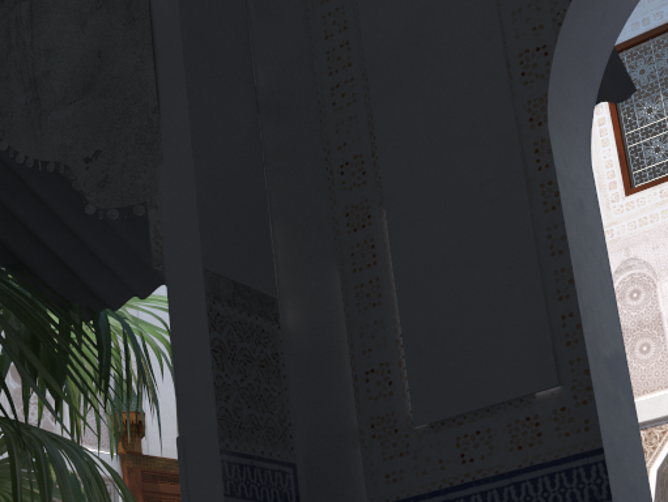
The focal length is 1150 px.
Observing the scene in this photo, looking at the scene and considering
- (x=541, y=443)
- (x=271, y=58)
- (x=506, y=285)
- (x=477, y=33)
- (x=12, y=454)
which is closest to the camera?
(x=541, y=443)

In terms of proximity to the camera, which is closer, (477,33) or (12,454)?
(477,33)

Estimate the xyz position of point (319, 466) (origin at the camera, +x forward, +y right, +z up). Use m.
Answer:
(1.90, -0.03, -0.36)

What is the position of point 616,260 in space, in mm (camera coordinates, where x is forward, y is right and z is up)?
(6769, 1672, -48)

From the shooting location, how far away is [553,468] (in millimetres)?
1624

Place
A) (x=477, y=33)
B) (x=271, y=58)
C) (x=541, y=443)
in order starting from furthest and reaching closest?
1. (x=271, y=58)
2. (x=477, y=33)
3. (x=541, y=443)

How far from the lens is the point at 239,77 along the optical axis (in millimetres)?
2168

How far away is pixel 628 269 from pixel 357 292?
5.06 meters

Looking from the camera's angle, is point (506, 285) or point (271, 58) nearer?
point (506, 285)

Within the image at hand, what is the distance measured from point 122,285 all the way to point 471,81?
1.69m

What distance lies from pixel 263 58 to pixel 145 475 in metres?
4.46

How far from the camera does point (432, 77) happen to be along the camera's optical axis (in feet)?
6.41

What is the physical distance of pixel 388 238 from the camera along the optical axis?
1.91 meters

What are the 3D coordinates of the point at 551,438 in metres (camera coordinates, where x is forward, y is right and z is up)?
(1.64, 0.32, -0.27)

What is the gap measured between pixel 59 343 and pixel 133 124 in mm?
1393

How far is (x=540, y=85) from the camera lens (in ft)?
5.99

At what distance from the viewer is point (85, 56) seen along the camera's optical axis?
2.04 meters

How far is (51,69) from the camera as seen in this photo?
6.82ft

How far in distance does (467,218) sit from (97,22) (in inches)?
27.9

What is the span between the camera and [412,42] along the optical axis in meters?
2.00

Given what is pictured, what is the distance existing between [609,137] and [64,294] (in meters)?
4.47

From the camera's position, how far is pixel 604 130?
7071mm

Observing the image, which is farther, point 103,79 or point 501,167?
point 103,79
